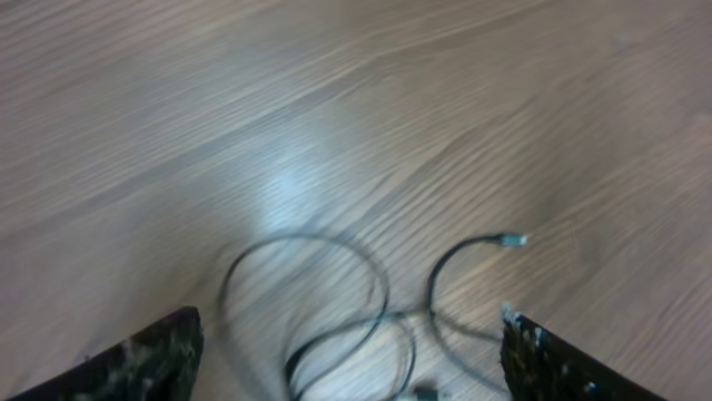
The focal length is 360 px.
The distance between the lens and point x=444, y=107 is 0.363 m.
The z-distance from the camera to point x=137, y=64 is 0.292 m.
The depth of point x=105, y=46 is 0.286 m.
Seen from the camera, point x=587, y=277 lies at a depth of 0.392 m.
